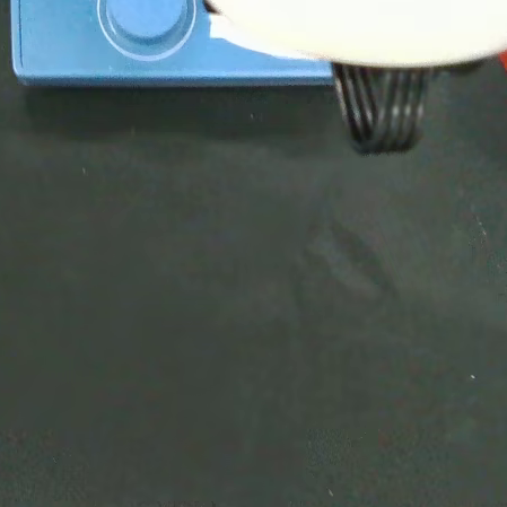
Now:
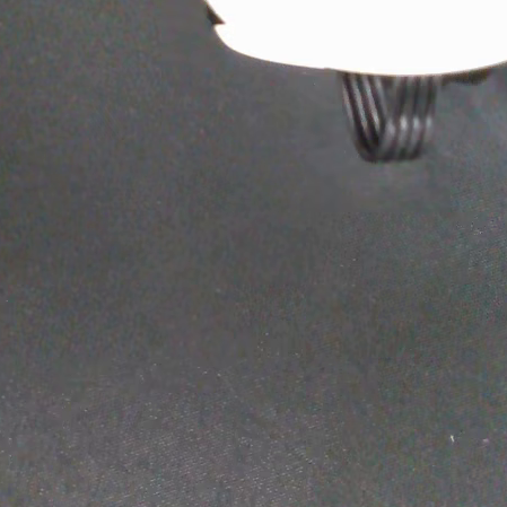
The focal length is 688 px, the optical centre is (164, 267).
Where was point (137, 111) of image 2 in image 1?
[105, 274]
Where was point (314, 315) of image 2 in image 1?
[230, 408]
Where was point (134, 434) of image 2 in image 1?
[106, 499]
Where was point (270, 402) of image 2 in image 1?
[202, 472]
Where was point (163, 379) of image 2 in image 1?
[125, 458]
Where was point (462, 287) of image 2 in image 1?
[332, 386]
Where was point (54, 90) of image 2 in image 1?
[51, 264]
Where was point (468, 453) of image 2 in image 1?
[345, 506]
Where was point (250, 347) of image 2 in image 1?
[186, 432]
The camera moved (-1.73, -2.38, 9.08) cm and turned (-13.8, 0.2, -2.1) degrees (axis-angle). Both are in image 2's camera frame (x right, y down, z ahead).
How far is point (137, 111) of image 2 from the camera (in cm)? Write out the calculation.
In image 1: (105, 274)
Lens distortion: small
With the camera's turn undone = (105, 274) rotated by (13.8, -0.2, 2.1) degrees = (104, 103)
Shift in x = 104 - 137 = -33 px
Pixels from centre = 104 - 164 = -60 px
Depth = (focal length · move right - pixels from centre · move ahead) / shift = (688 · (-1.73) - (-60) · 9.08) / (-33) = (-1190.24 - (-544.8)) / (-33) = -645.44 / (-33) = 19.6 cm
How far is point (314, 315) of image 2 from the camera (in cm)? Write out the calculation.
In image 1: (230, 408)
Lens distortion: small
With the camera's turn undone = (230, 408) rotated by (13.8, -0.2, 2.1) degrees = (224, 243)
Shift in x = 224 - 314 = -90 px
Pixels from centre = 224 - 164 = 60 px
Depth = (focal length · move right - pixels from centre · move ahead) / shift = (688 · (-1.73) - 60 · 9.08) / (-90) = (-1190.24 - 544.8) / (-90) = -1735.04 / (-90) = 19.3 cm
